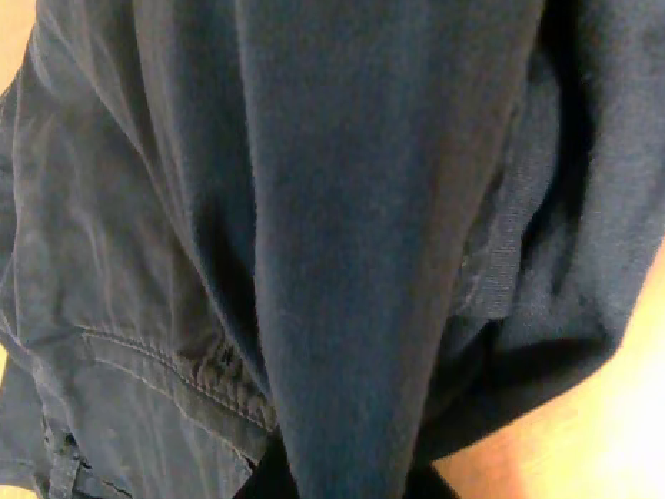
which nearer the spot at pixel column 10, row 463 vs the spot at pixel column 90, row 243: The spot at pixel column 90, row 243.
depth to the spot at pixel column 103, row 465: 20.4cm.
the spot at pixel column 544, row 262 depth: 12.3cm.
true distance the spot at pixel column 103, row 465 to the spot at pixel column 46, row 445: 6.0cm.
